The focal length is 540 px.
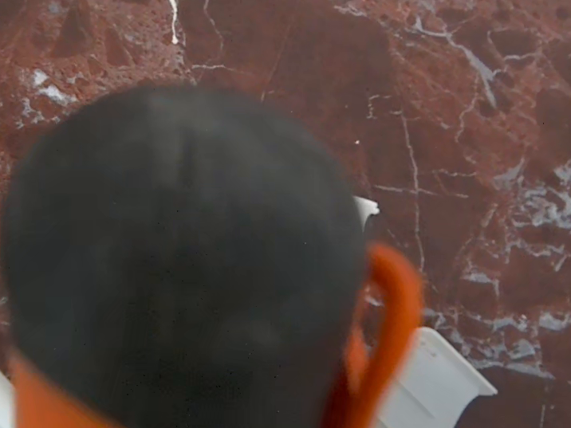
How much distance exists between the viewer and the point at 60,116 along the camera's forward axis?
19.0 centimetres

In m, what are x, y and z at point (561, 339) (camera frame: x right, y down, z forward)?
(0.108, 0.047, 0.263)

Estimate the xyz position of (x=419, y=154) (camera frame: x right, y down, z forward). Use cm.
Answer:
(5.4, -2.5, 25.5)

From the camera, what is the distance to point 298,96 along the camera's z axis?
0.775 feet

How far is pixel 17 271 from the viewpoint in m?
0.057

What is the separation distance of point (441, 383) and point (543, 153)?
119mm

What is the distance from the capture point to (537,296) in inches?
10.36

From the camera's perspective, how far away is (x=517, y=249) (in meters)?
0.265

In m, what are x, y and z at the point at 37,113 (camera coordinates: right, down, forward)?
(-0.094, -0.035, 0.187)

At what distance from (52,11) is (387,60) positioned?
15.1cm

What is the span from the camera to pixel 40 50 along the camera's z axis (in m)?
0.193

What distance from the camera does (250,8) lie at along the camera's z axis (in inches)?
9.32

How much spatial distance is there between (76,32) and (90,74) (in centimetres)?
1.8

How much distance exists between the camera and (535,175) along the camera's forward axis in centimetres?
27.8

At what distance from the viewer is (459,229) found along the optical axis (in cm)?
25.5

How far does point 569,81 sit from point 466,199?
91mm
